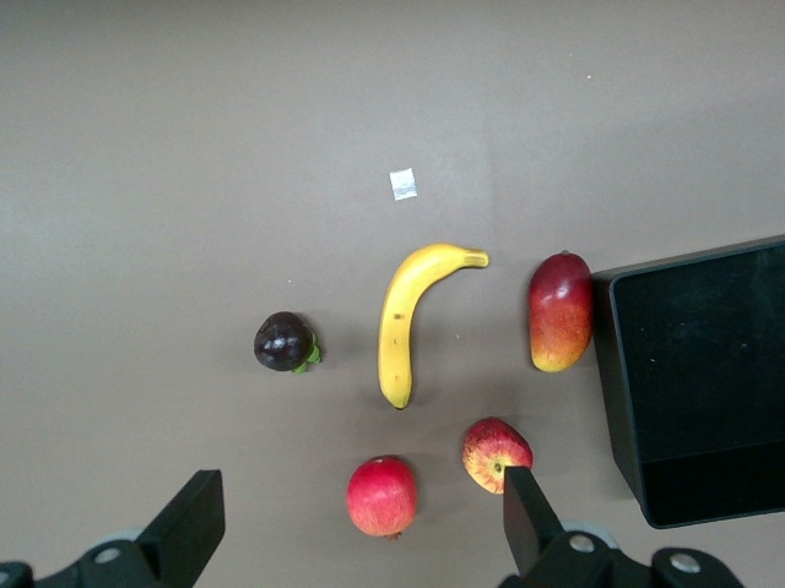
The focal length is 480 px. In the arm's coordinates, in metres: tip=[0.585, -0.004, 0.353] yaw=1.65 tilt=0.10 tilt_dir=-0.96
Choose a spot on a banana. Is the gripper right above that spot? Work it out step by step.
Banana: pixel (405, 317)
Spot straight below the gripper: (413, 314)
Offset right in the image ~ -0.008 m
Offset up in the image ~ -0.002 m
Image right, in the arm's axes = (cos(yaw), sin(yaw)) = (cos(1.65), sin(1.65)) = (-0.079, 0.997)
Image up, in the arm's axes = (-sin(yaw), cos(yaw)) = (-0.997, -0.079)
Move = offset right * image right + offset up * image up = -0.008 * (-0.079, 0.997) + (-0.002) * (-0.997, -0.079) = (0.003, -0.008) m
Target = tip + move = (0.585, -0.004) + (0.003, -0.008) = (0.588, -0.012) m
Distance to move = sqrt(0.003**2 + (-0.008)**2) = 0.009 m
Lined up (within 0.02 m)? 0.009 < 0.02, so yes
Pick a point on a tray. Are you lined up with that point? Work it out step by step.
Tray: pixel (620, 366)
Spot straight below the gripper: (413, 314)
Offset right in the image ~ 0.186 m
Offset up in the image ~ -0.037 m
Image right, in the arm's axes = (cos(yaw), sin(yaw)) = (cos(1.65), sin(1.65)) = (-0.079, 0.997)
Image up, in the arm's axes = (-sin(yaw), cos(yaw)) = (-0.997, -0.079)
Move = offset right * image right + offset up * image up = 0.186 * (-0.079, 0.997) + (-0.037) * (-0.997, -0.079) = (0.022, 0.188) m
Target = tip + move = (0.585, -0.004) + (0.022, 0.188) = (0.607, 0.184) m
Distance to move = sqrt(0.022**2 + 0.188**2) = 0.189 m
Lined up (within 0.02 m)? 0.189 >= 0.02, so no
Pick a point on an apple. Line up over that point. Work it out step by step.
Apple: pixel (493, 453)
Spot straight below the gripper: (413, 314)
Offset right in the image ~ 0.079 m
Offset up in the image ~ -0.135 m
Image right, in the arm's axes = (cos(yaw), sin(yaw)) = (cos(1.65), sin(1.65)) = (-0.079, 0.997)
Image up, in the arm's axes = (-sin(yaw), cos(yaw)) = (-0.997, -0.079)
Move = offset right * image right + offset up * image up = 0.079 * (-0.079, 0.997) + (-0.135) * (-0.997, -0.079) = (0.128, 0.089) m
Target = tip + move = (0.585, -0.004) + (0.128, 0.089) = (0.713, 0.085) m
Distance to move = sqrt(0.128**2 + 0.089**2) = 0.156 m
Lined up before the move (within 0.02 m)? 0.156 >= 0.02, so no
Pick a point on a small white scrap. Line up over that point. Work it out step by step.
Small white scrap: pixel (402, 185)
Spot straight below the gripper: (413, 314)
Offset right in the image ~ -0.010 m
Offset up in the image ~ 0.134 m
Image right, in the arm's axes = (cos(yaw), sin(yaw)) = (cos(1.65), sin(1.65)) = (-0.079, 0.997)
Image up, in the arm's axes = (-sin(yaw), cos(yaw)) = (-0.997, -0.079)
Move = offset right * image right + offset up * image up = -0.010 * (-0.079, 0.997) + 0.134 * (-0.997, -0.079) = (-0.133, -0.021) m
Target = tip + move = (0.585, -0.004) + (-0.133, -0.021) = (0.452, -0.025) m
Distance to move = sqrt((-0.133)**2 + (-0.021)**2) = 0.135 m
Lined up before the move (within 0.02 m)? 0.135 >= 0.02, so no
